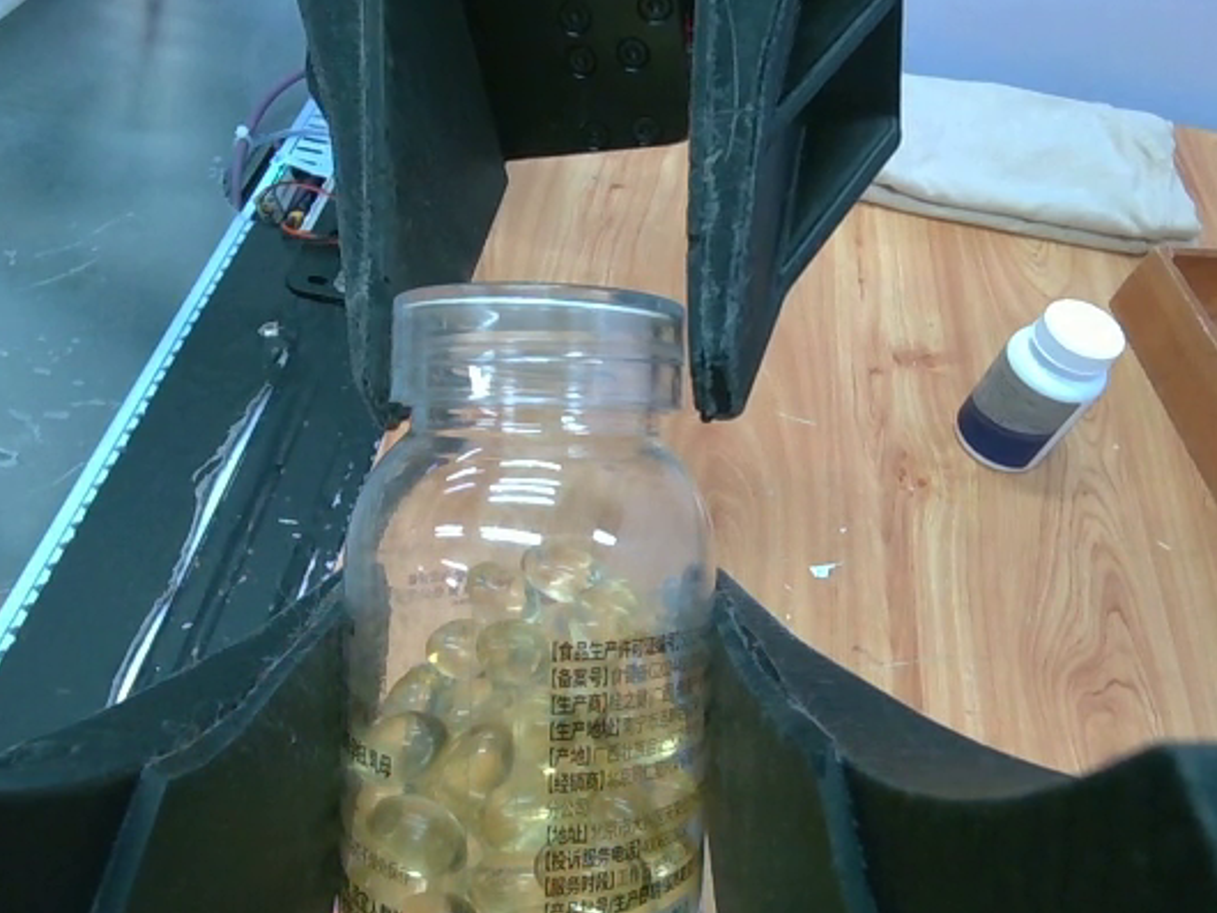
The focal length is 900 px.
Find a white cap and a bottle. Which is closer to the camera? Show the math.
White cap: at (1075, 334), depth ≈ 42.0 cm
Bottle: at (527, 559), depth ≈ 10.1 cm
Comparison: 10.1 < 42.0
Closer: bottle
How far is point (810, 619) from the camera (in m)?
0.42
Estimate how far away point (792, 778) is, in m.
0.08
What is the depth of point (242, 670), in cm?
9.7
